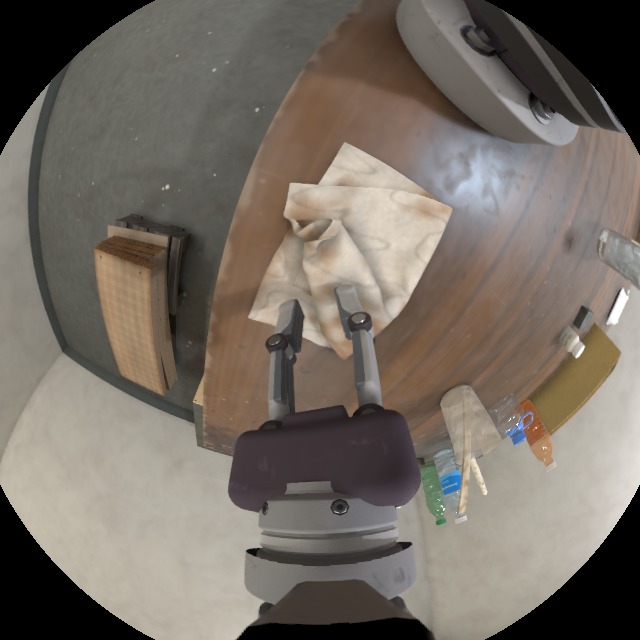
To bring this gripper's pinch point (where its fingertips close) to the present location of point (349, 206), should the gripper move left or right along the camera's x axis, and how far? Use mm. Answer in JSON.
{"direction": "right", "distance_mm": 20}

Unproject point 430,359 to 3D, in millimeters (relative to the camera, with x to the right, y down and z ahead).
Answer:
(126, 45, 223)

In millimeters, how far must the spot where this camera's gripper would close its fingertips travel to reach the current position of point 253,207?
87

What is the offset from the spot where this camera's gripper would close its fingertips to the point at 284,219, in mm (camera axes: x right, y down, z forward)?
(-24, -67, 7)

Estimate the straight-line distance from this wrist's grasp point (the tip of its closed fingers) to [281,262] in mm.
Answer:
55

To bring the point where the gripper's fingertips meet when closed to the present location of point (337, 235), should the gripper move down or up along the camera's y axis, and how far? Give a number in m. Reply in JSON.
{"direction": "up", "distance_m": 0.049}

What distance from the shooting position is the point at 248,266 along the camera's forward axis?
156mm

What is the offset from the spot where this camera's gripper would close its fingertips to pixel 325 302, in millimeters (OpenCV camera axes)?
(4, -10, 21)

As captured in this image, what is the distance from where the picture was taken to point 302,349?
0.677 feet

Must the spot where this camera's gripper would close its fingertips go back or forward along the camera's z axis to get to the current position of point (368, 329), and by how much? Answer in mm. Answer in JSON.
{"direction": "back", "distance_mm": 29}

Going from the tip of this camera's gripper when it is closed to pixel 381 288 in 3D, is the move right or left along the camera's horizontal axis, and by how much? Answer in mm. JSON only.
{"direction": "right", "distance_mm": 47}

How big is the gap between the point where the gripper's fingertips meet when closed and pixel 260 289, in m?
0.06

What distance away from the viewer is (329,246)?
0.13 metres

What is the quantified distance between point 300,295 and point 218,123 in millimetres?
962

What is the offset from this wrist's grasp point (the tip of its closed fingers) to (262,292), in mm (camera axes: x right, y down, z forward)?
(-45, -20, 39)

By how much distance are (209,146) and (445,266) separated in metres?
0.99

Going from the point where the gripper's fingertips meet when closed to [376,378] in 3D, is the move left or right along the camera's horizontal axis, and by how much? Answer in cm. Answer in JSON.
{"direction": "right", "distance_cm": 2.2}

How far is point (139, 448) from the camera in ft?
3.87

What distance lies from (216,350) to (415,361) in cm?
21.5

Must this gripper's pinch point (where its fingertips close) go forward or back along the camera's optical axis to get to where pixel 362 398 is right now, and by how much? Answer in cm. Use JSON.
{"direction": "back", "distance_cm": 5.6}
